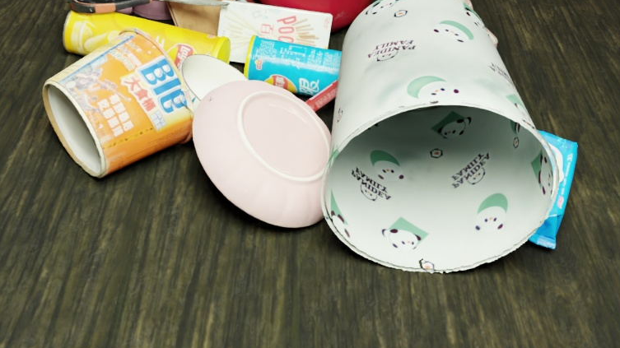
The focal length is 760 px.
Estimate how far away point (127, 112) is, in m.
0.79
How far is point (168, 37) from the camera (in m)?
0.98
